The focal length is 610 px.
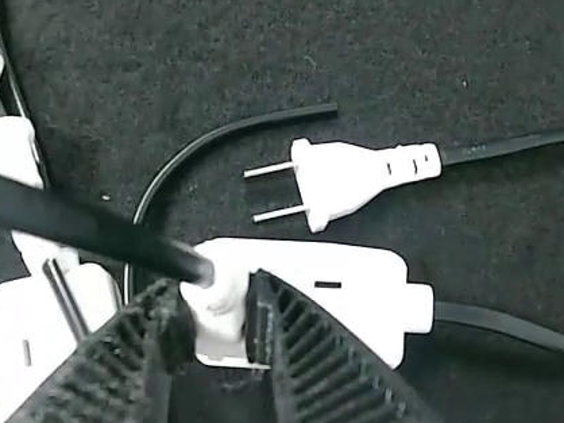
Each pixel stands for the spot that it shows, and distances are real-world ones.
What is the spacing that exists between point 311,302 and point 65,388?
0.047m

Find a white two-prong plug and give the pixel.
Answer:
(208, 285)

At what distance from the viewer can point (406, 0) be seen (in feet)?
0.602

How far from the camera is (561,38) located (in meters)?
0.183

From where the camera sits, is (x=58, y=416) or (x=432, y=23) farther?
(x=432, y=23)

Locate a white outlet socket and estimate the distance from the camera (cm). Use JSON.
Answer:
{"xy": [347, 285], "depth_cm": 13.4}

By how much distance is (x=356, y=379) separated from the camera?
0.098m

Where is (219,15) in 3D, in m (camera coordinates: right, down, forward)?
(-0.018, -0.057, 0.179)

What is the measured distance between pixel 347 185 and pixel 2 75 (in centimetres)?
10.1

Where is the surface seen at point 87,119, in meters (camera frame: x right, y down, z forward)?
(-0.054, -0.026, 0.170)

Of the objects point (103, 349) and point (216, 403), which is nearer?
point (103, 349)

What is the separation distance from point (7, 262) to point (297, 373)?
96 mm

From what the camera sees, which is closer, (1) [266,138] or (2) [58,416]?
(2) [58,416]

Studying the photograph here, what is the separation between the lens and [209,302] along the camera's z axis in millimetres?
119

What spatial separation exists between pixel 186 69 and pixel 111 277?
64 millimetres

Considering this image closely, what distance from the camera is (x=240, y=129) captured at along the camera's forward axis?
16.9 cm

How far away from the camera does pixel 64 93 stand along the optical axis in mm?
171

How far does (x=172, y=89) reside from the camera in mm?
173

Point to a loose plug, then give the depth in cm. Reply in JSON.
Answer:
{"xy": [347, 177], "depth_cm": 16.0}

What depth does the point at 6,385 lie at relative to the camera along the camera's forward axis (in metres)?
0.134
